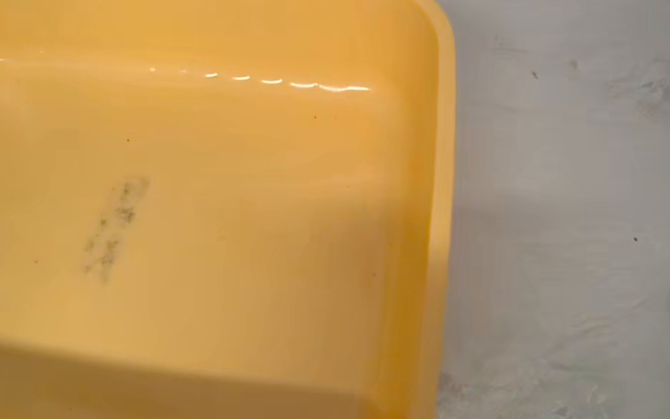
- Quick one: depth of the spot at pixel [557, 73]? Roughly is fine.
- approximately 31 cm
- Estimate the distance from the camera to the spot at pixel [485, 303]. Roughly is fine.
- approximately 25 cm
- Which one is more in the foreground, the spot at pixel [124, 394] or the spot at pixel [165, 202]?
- the spot at pixel [124, 394]
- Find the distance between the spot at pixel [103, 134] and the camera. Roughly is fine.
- approximately 31 cm
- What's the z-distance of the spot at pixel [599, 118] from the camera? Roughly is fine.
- approximately 30 cm
